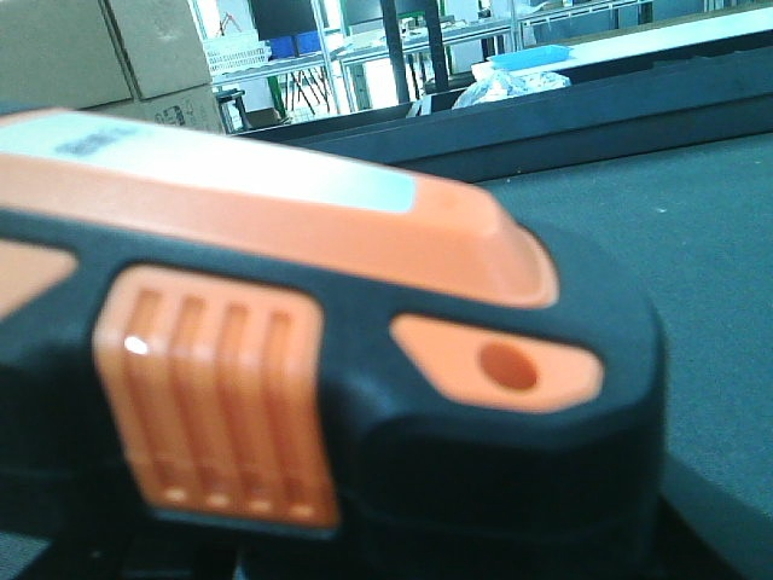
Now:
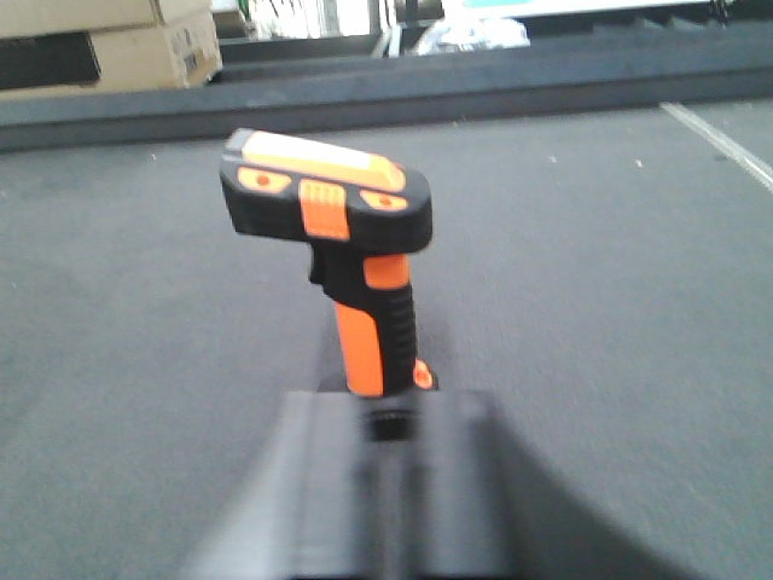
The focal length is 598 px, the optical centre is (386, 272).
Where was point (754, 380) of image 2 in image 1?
out of view
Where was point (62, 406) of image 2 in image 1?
out of view
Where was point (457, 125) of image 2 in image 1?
[511, 180]
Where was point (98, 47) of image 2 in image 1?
hidden
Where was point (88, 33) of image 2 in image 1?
hidden
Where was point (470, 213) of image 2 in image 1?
hidden
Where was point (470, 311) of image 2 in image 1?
hidden
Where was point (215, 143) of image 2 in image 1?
hidden
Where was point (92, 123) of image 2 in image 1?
hidden
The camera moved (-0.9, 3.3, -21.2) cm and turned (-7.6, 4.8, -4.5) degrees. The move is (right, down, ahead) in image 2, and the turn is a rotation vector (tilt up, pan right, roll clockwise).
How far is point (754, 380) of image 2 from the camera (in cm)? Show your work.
Same point in image 1: out of view, so can't triangulate
Depth by eye ≈ 38.3 cm
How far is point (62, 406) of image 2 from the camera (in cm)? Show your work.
Same point in image 1: out of view, so can't triangulate
Depth by eye ≈ 42.4 cm
